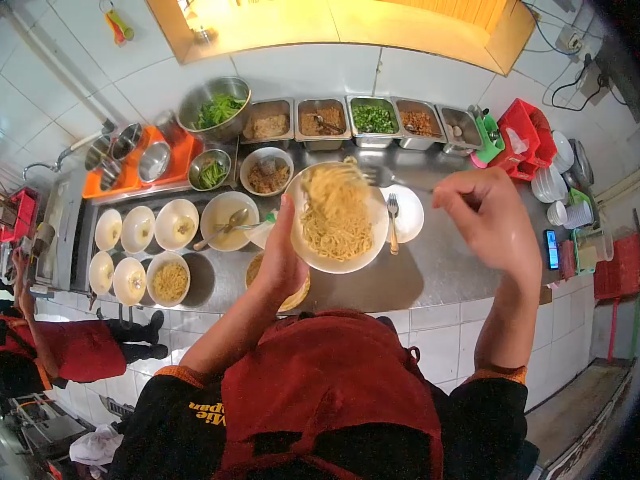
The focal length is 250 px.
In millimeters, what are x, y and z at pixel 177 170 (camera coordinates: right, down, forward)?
(-415, -207, 620)

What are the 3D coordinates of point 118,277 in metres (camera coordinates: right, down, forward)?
(-0.651, 0.122, 0.598)

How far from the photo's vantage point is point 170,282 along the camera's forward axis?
0.598m

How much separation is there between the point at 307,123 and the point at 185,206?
1.521 feet

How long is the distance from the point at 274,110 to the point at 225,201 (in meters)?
0.349

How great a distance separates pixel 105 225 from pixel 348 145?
36.35 inches

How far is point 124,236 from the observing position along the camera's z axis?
0.636 m

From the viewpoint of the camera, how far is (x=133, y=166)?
0.597 m

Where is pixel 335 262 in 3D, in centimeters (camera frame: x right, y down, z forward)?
(2.2, 3.1, 34.4)

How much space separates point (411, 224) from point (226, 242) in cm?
52.5

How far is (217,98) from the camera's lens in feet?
1.994

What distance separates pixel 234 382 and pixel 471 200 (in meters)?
0.320

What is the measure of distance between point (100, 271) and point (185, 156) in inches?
20.81

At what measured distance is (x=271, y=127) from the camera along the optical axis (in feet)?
2.458

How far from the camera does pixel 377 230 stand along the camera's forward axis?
1.191 feet

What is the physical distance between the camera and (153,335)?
133.2cm

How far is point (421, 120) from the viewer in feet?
2.366

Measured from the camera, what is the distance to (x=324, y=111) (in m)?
0.713
